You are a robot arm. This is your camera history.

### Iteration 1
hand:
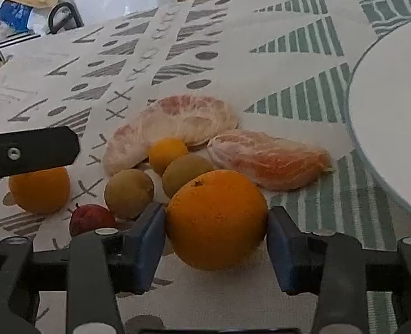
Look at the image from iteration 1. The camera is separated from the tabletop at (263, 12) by 38 centimetres.

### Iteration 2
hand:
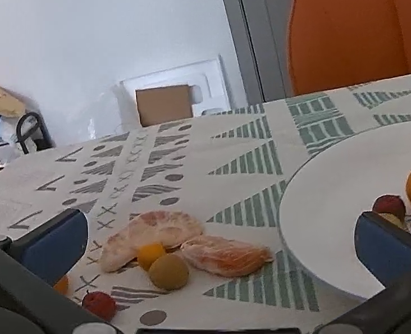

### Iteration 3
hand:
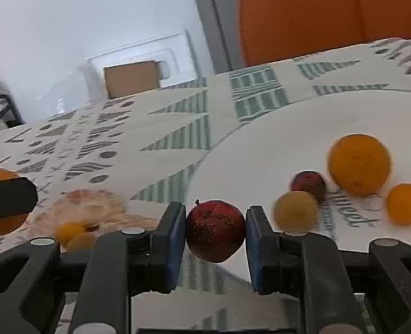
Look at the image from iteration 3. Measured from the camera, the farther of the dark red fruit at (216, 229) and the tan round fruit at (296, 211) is the tan round fruit.
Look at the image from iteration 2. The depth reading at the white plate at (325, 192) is 31 centimetres.
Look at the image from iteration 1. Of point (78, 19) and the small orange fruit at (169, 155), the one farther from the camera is point (78, 19).
